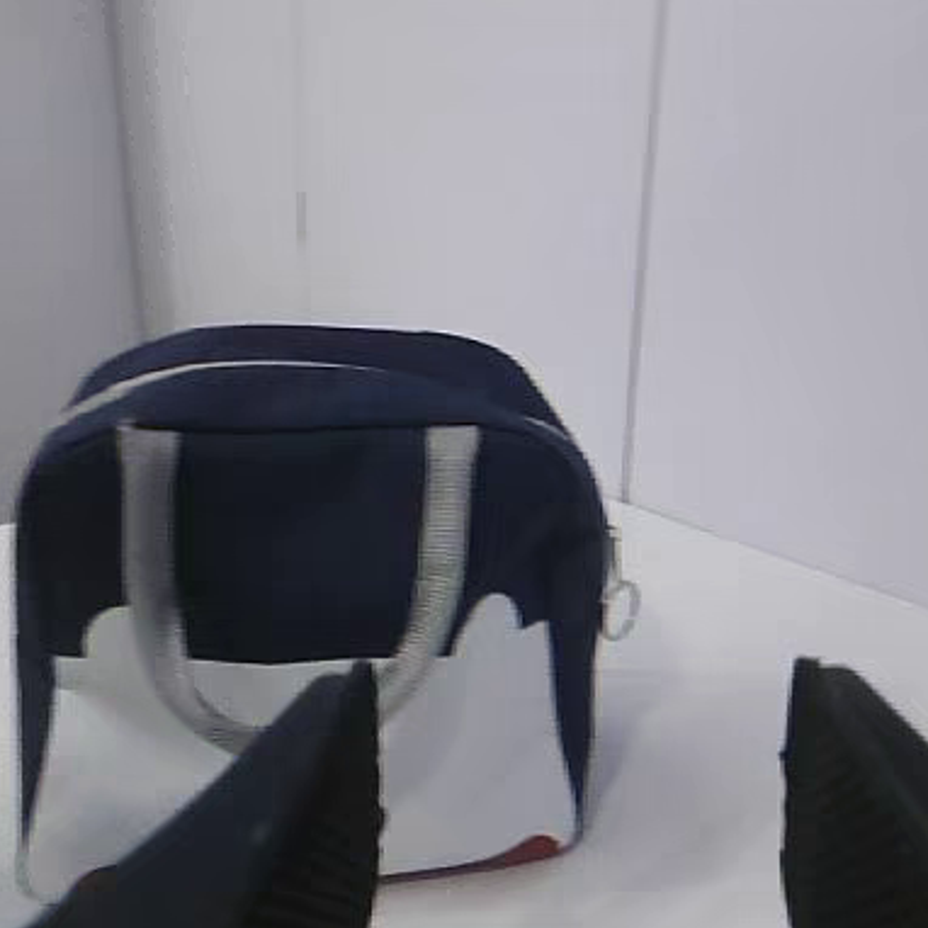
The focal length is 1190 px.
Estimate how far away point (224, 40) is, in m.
1.15
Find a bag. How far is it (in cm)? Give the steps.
Location: (261, 506)
Opposite edges: (18, 609), (601, 604)
Apparent size = √((601 − 18)² + (609 − 604)²) = 583 px
Physical size ≈ 23.7 cm
Distance from the camera = focal length × physical size / apparent size = 1190 × 23.7 / 583 = 48.4 cm
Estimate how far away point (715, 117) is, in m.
0.81
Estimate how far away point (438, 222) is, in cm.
102.2
